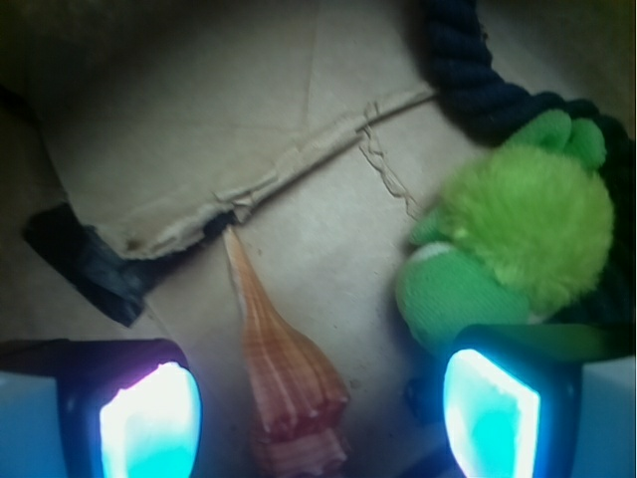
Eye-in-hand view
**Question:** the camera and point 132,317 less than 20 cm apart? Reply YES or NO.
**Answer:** YES

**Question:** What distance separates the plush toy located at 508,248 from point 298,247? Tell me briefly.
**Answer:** Approximately 6.1 cm.

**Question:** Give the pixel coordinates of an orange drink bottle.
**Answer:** I don't see any orange drink bottle in this image.

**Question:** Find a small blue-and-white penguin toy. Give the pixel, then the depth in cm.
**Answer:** No small blue-and-white penguin toy in view, so I can't say.

